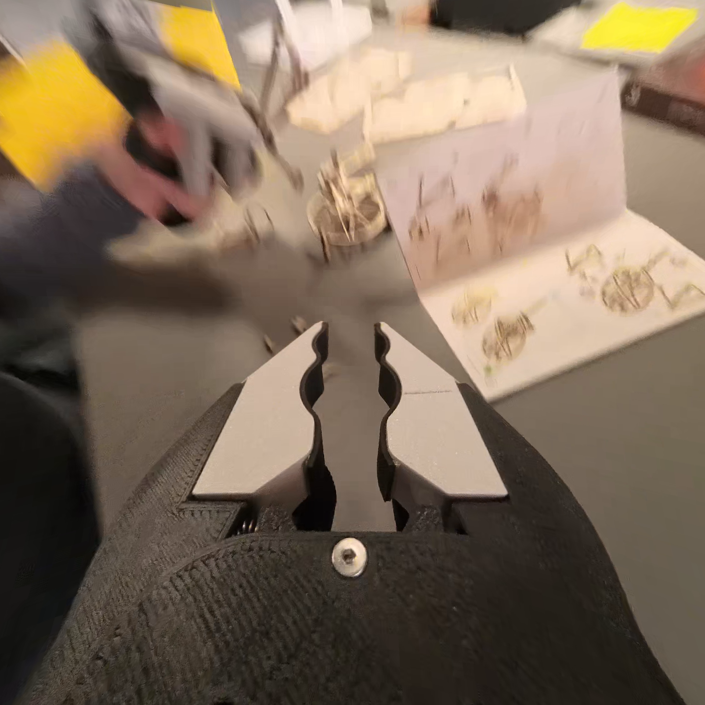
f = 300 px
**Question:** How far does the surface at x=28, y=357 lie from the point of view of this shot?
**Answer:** 33.5 cm

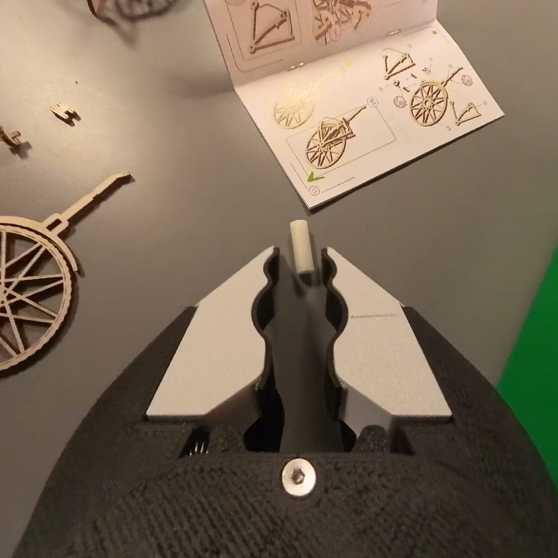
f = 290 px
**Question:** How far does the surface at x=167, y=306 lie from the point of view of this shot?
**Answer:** 14.6 cm

